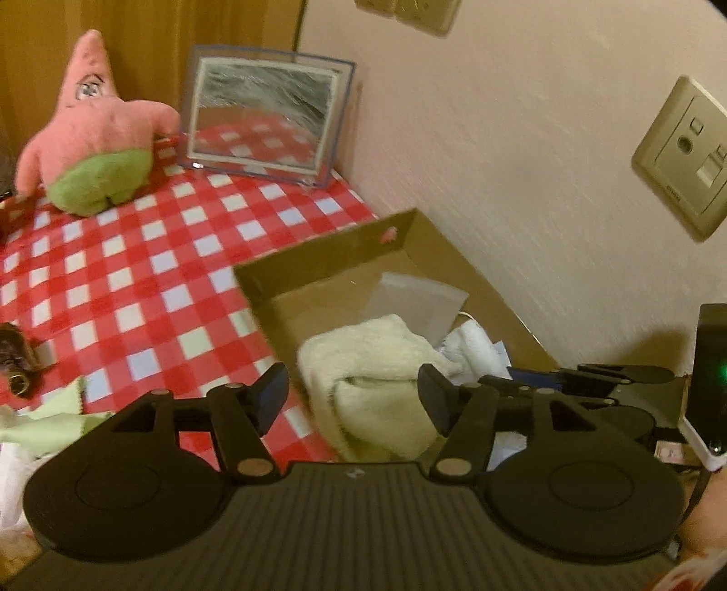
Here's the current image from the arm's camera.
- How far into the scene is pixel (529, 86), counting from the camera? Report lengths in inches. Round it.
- 9 inches.
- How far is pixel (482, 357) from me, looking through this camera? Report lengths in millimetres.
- 234 millimetres.
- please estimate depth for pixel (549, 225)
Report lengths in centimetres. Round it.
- 25 centimetres.
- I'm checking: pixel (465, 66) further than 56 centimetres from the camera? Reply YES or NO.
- NO.
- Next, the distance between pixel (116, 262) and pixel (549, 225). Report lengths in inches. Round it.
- 17 inches.
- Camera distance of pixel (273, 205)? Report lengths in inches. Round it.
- 16 inches.
